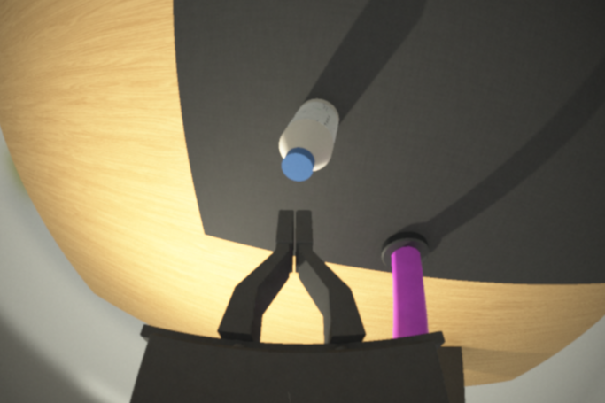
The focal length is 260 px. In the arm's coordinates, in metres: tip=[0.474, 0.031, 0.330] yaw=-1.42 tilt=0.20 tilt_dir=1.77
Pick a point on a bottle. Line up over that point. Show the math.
Bottle: pixel (308, 139)
Spot straight below the gripper: (334, 103)
Error right in the picture: about -0.014 m
Error up in the picture: about -0.006 m
Picture right, in the arm's axes = (cos(yaw), sin(yaw)) = (cos(-1.42), sin(-1.42)) = (0.150, -0.989)
Picture up, in the arm's axes = (-sin(yaw), cos(yaw)) = (0.989, 0.150)
Move = error right * picture right + error up * picture up = -0.014 * (0.150, -0.989) + (-0.006) * (0.989, 0.150) = (-0.008, 0.013) m
New position = tip + move = (0.474, 0.031) + (-0.008, 0.013) = (0.466, 0.044) m
Length of the move = sqrt((-0.008)^2 + 0.013^2) = 0.015 m
Lined up before moving (within 0.02 m)? 0.015 < 0.02, so yes
